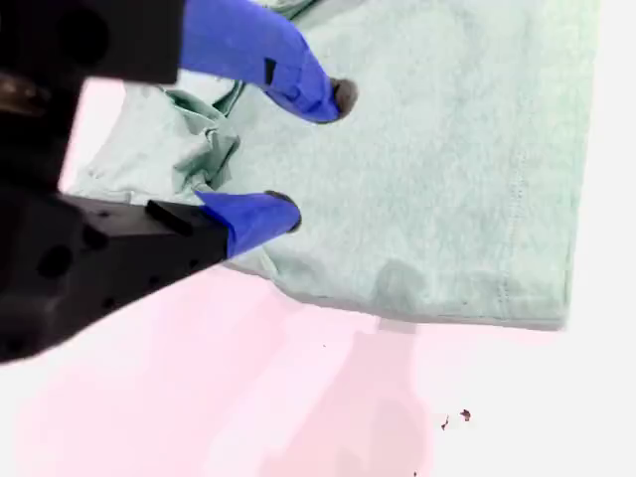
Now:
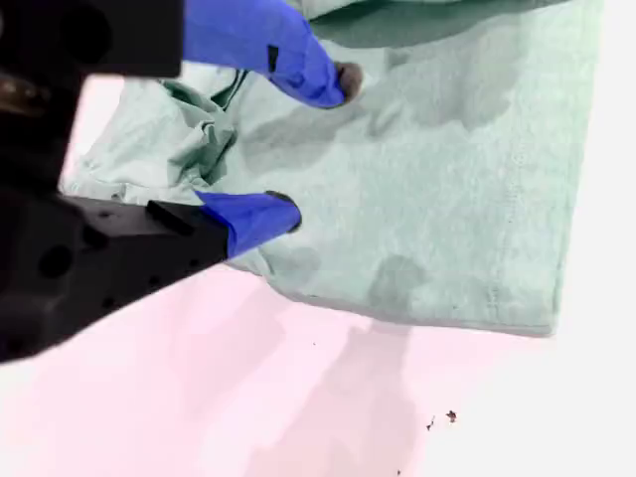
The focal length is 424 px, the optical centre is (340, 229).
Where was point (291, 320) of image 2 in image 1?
[298, 323]
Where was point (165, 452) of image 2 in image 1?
[176, 460]
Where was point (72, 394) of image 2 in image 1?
[81, 404]
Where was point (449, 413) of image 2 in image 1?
[463, 412]
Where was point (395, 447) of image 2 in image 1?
[408, 448]
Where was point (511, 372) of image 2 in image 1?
[524, 368]
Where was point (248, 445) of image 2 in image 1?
[260, 451]
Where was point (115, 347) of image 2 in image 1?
[123, 355]
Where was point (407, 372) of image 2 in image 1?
[418, 371]
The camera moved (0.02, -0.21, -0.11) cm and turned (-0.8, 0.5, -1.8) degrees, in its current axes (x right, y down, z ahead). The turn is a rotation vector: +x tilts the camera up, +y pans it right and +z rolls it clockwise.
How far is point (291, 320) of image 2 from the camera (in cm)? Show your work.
Match in image 1: (298, 323)
Lens distortion: too large to triangulate
Depth ≈ 17.3 cm
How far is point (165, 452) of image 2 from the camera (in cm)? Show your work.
Match in image 1: (176, 460)
Lens distortion: too large to triangulate
Depth ≈ 17.7 cm
